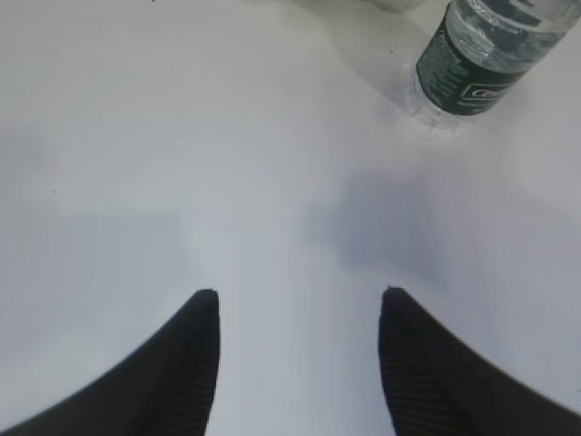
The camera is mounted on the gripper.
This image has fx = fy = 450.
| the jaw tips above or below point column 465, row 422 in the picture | above |
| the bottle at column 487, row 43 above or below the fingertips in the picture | above |
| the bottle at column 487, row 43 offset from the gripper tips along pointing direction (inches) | 6 |
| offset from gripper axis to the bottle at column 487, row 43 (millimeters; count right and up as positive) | [100, 67] |
